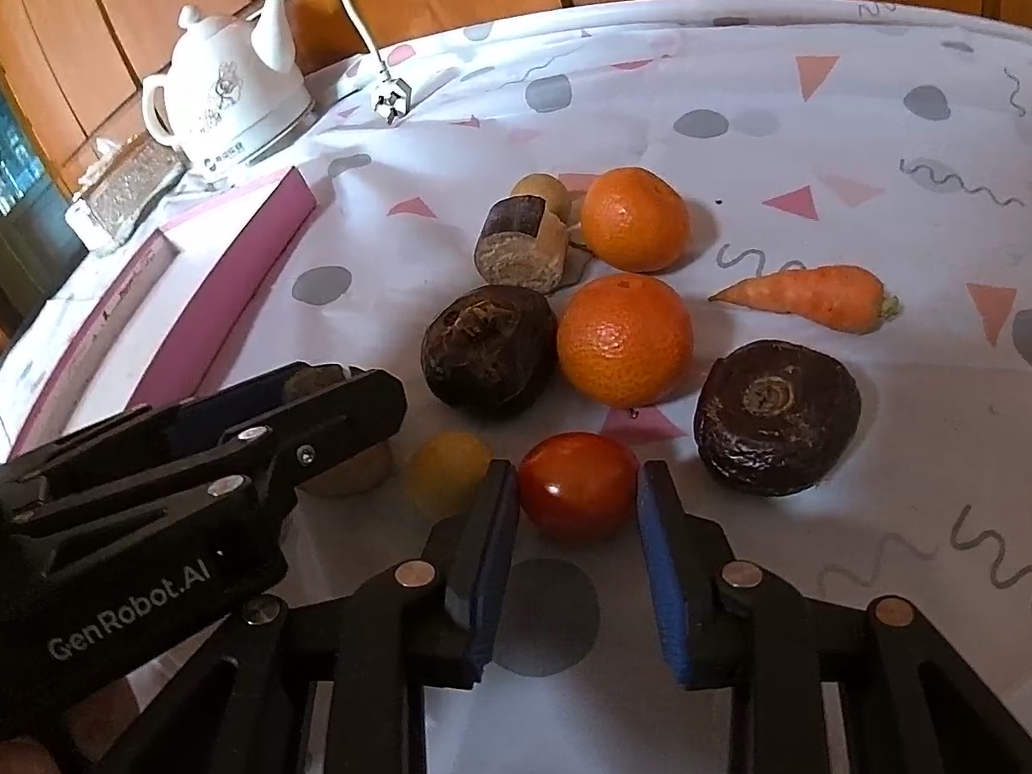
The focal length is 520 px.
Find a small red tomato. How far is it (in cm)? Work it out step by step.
Position in the image: (577, 484)
Edges: (579, 431), (579, 541)
Apparent span = 541 - 431 = 110 px
Physical span: about 2.6 cm
Distance from the camera = focal length * physical span / apparent span = 520 * 2.6 / 110 = 12.3 cm
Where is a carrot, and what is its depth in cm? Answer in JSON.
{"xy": [811, 297], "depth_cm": 14.8}
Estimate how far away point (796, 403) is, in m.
0.115
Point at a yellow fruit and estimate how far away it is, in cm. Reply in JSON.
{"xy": [445, 463], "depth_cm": 12.8}
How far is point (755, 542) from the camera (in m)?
0.113
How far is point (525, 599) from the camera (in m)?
0.114
